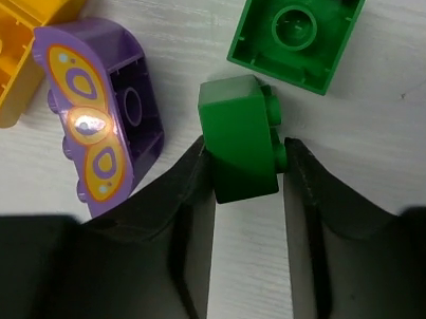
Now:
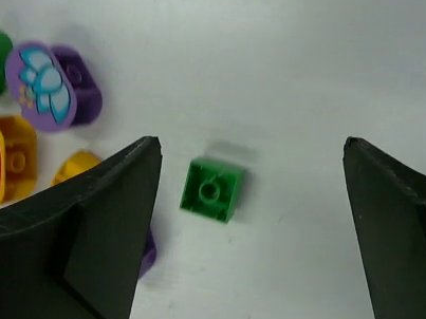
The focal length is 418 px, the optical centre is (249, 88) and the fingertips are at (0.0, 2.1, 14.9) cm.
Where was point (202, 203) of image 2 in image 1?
[270, 53]
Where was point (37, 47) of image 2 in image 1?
out of view
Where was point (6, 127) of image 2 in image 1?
out of view
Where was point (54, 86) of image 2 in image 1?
out of view
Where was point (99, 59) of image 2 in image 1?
out of view
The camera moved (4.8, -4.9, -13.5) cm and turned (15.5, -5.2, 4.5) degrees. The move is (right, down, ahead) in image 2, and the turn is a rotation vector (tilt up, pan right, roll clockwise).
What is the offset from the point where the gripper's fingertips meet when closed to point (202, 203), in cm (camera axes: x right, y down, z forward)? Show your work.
Same point in image 1: (270, 53)
Lens distortion: small
Without the rotation = (270, 53) rotated by (-15.5, 5.2, -4.5) degrees = (311, 164)
Parallax in x = 311 - 202 = 109 px
Pixels from centre = 311 - 249 = 62 px
Depth = (focal length * move right - pixels from centre * move ahead) / parallax = (418 * 4.8 - 62 * (-13.5)) / 109 = (2006.4 - (-837)) / 109 = 2843.4 / 109 = 26.1 cm
Right of the camera = (x - centre x) * depth / focal length = (202 - 249) * 26.1 / 418 = -2.9 cm
Down from the camera = (y - centre y) * depth / focal length = (203 - 88) * 26.1 / 418 = 7.2 cm
From the fingertips = (right, down, depth) - fingertips = (-2.9, 7.2, 26.1) - (0.0, 2.1, 14.9) = (-2.9, 5.1, 11.2) cm
Between the fingers? no
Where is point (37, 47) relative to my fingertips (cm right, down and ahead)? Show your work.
Same point in image 1: out of view, so can't triangulate
Depth by eye ~ 26.4 cm
Right of the camera = (x - centre x) * depth / focal length = (37 - 249) * 26.4 / 418 = -13.4 cm
Down from the camera = (y - centre y) * depth / focal length = (47 - 88) * 26.4 / 418 = -2.6 cm
From the fingertips = (right, down, depth) - fingertips = (-13.4, -2.6, 26.4) - (0.0, 2.1, 14.9) = (-13.4, -4.7, 11.5) cm
Between the fingers? no
